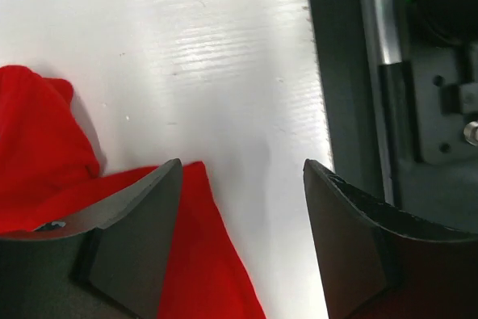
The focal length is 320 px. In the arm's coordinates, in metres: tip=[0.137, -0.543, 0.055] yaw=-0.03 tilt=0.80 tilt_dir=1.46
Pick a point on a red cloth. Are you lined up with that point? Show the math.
Red cloth: pixel (33, 141)
Spot straight below the gripper: (237, 154)
Offset right in the image ~ -0.100 m
Offset up in the image ~ 0.011 m
Image right, in the arm's axes = (cos(yaw), sin(yaw)) = (cos(-0.03), sin(-0.03)) = (1.000, -0.030)
Image up, in the arm's axes = (-sin(yaw), cos(yaw)) = (0.030, 1.000)
Move = offset right * image right + offset up * image up = -0.100 * (1.000, -0.030) + 0.011 * (0.030, 1.000) = (-0.100, 0.014) m
Target = tip + move = (0.137, -0.543) + (-0.100, 0.014) = (0.037, -0.529) m
Distance to move = sqrt((-0.100)**2 + 0.014**2) = 0.101 m
Lined up (within 0.02 m)? 0.101 >= 0.02, so no
